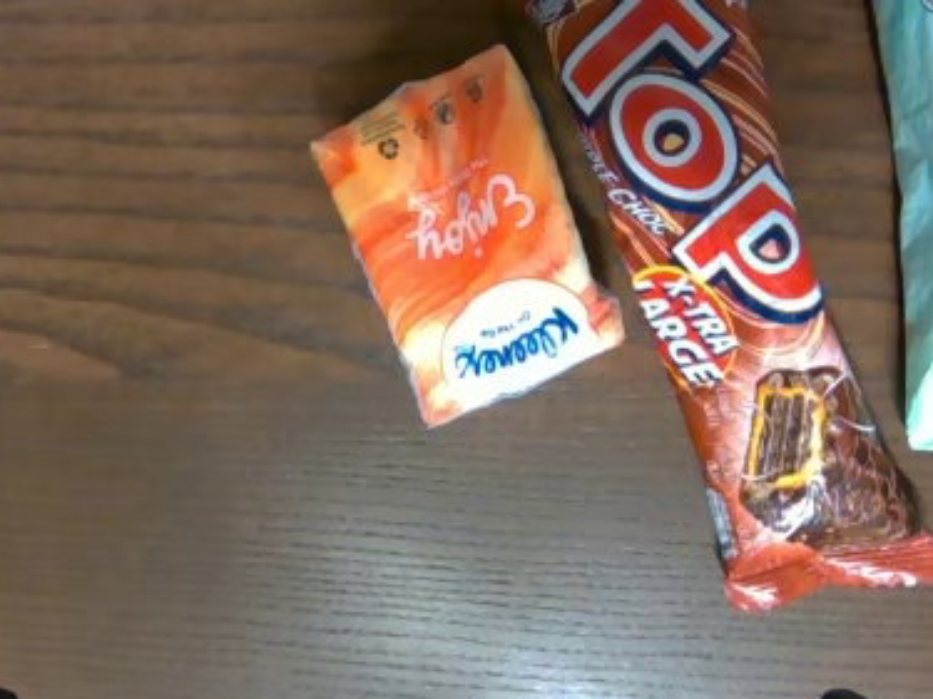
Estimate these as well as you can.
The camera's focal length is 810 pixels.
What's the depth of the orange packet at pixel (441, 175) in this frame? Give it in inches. 7.2
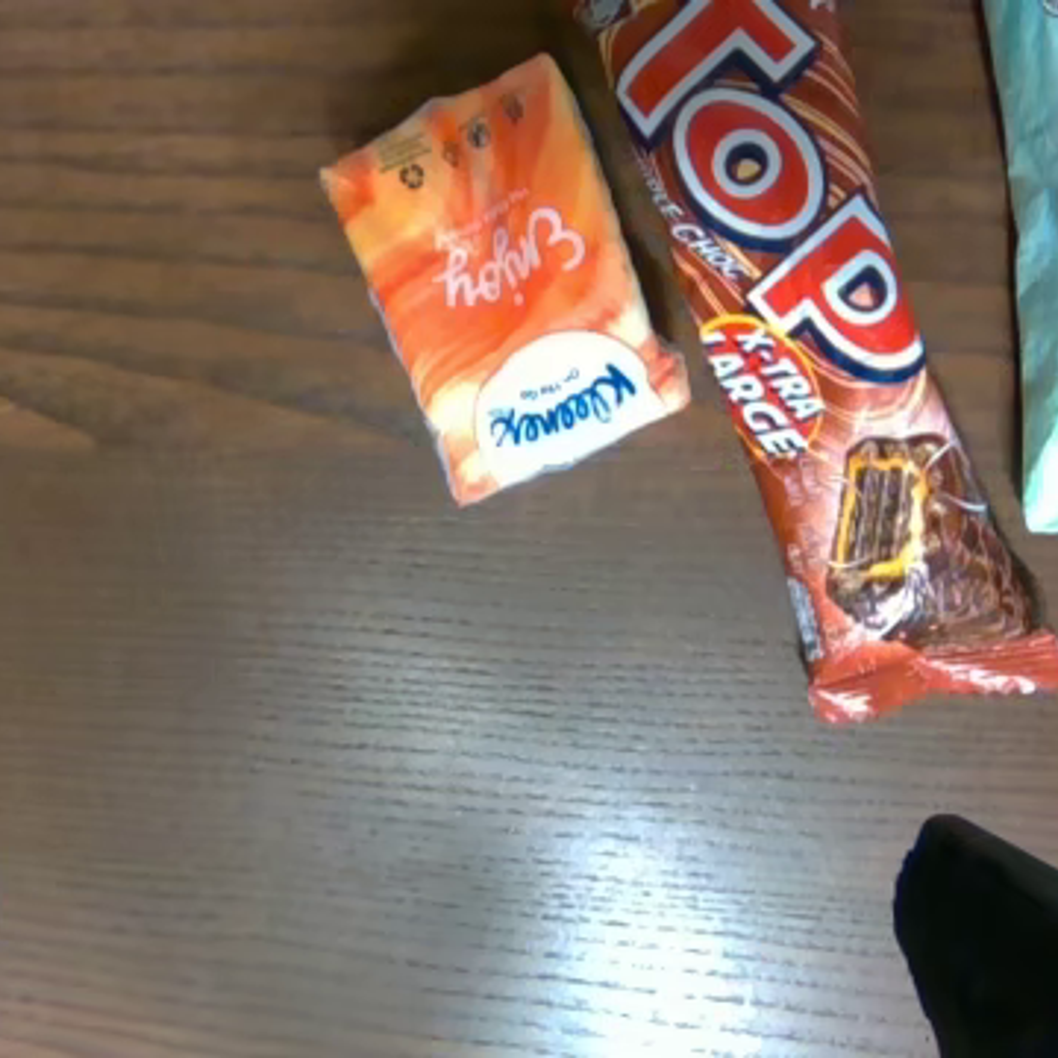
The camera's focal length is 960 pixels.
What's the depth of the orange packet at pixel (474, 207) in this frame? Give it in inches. 7.2
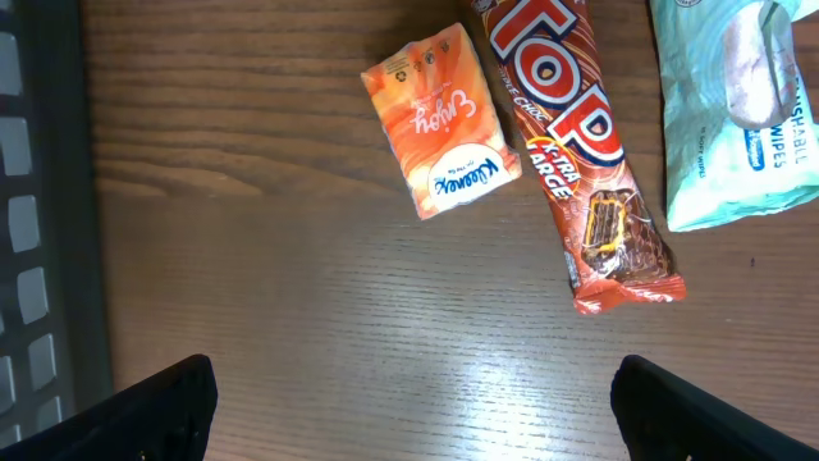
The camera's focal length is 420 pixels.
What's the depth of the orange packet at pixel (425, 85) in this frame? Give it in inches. 7.2
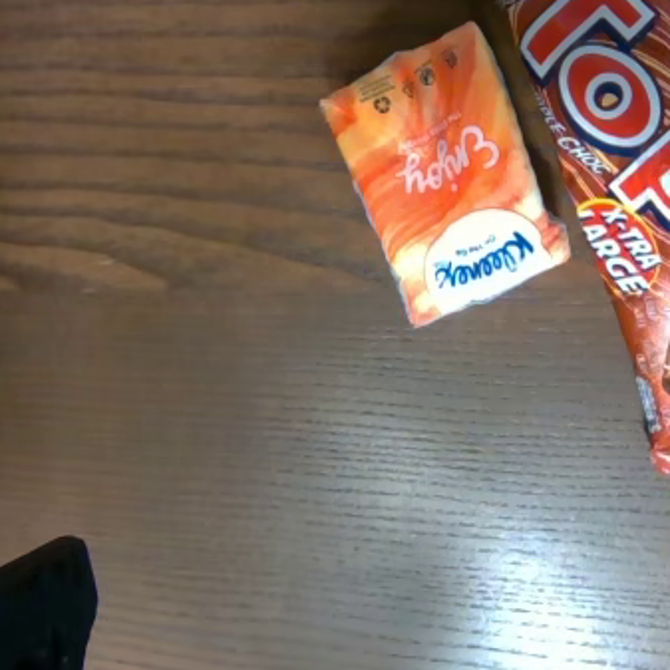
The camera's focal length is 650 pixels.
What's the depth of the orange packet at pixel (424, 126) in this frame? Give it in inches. 7.2
